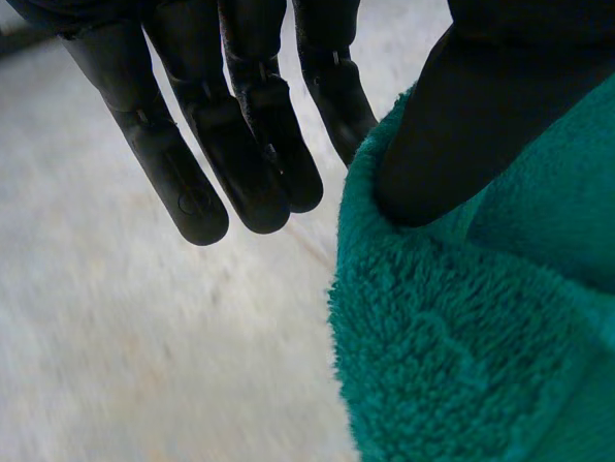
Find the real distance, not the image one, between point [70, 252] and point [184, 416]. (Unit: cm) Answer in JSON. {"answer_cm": 37.0}
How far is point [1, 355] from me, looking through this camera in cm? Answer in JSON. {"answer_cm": 60.0}
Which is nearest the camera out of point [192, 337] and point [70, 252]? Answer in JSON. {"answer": "point [192, 337]"}
